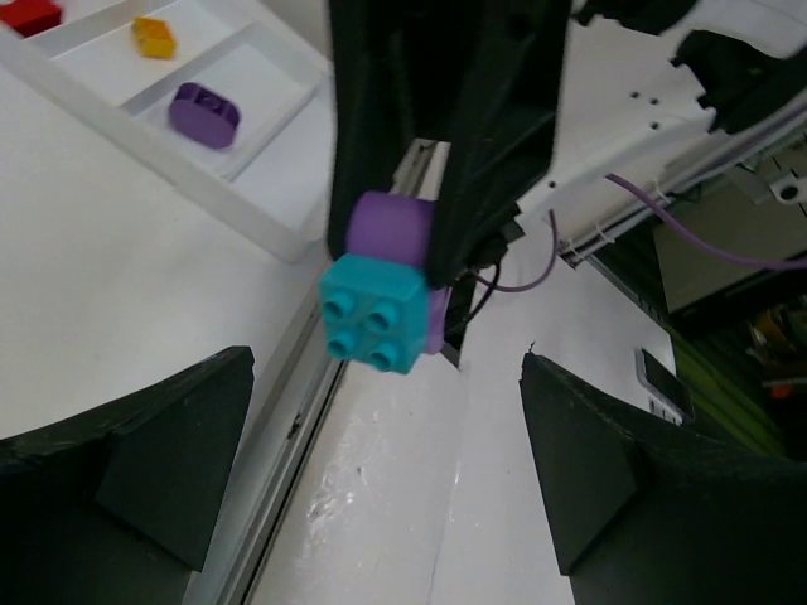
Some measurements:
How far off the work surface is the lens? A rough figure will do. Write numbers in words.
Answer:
Three hundred seventy-six millimetres.
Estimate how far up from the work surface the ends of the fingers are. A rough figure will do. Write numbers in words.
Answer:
Two hundred sixty-five millimetres.
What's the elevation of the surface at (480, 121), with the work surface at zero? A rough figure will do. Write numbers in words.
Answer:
Three hundred seventeen millimetres.
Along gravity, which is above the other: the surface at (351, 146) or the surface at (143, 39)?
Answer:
The surface at (351, 146).
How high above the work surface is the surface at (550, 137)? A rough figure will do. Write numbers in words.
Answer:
Three hundred fifteen millimetres.
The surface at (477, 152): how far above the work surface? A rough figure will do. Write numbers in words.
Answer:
Three hundred eleven millimetres.
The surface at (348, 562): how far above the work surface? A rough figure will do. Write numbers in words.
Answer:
Zero millimetres.
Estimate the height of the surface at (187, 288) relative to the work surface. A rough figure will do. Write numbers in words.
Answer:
Zero millimetres.
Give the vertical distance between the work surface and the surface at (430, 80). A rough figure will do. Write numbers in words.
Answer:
Two hundred ninety-four millimetres.
